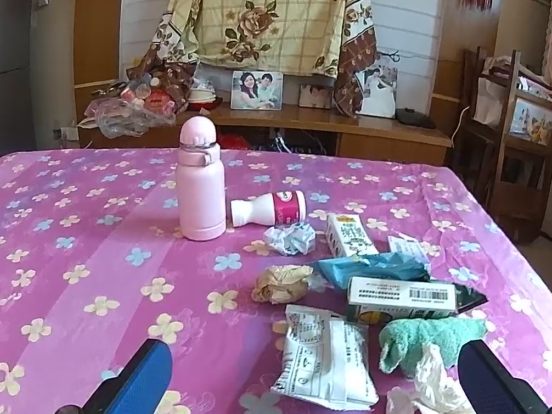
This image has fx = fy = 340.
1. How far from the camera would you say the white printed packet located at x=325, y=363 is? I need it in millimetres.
255
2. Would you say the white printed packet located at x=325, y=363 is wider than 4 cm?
yes
